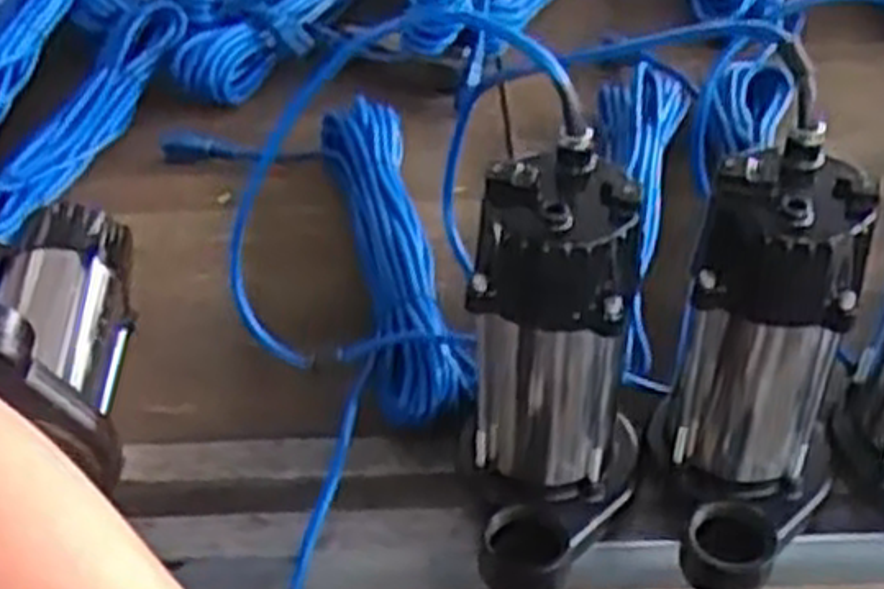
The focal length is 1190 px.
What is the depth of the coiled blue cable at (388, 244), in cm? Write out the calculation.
Edges: (355, 98), (436, 424)
True size ≈ 26.1 cm
Apparent size = √((436 − 355)² + (424 − 98)²) = 336 px
Distance = focal length × true size ÷ apparent size = 1190 × 26.1 ÷ 336 = 92.4 cm
